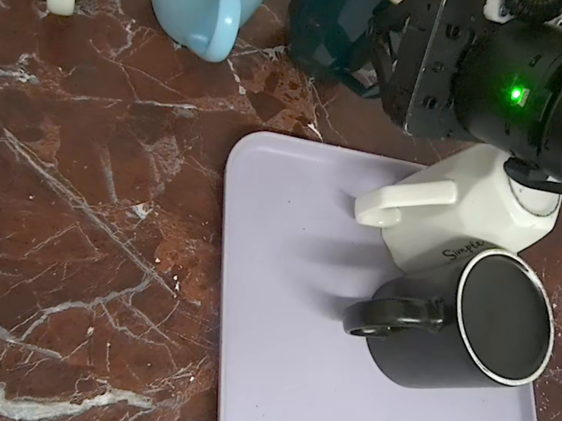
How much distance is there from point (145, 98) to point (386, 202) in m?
0.180

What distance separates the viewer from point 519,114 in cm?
23.4

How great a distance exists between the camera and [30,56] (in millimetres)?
344

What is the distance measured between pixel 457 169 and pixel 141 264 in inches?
8.56

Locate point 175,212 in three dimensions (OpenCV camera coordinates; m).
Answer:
(-0.072, 0.002, 0.354)

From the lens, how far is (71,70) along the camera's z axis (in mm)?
353

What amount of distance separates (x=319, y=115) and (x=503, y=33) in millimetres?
193

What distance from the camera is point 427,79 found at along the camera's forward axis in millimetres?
259

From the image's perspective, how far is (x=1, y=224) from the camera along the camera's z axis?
30.8 centimetres

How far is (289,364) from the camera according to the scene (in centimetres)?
35.5

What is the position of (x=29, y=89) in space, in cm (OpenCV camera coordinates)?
(-16.0, -7.1, 33.8)

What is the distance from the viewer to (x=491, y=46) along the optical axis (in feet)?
0.818

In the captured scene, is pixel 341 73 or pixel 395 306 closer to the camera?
pixel 395 306

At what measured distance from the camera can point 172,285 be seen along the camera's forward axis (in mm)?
339

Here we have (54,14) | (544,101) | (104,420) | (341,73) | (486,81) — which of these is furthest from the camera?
(341,73)

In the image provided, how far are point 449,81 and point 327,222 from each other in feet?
0.524

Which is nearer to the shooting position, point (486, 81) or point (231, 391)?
point (486, 81)
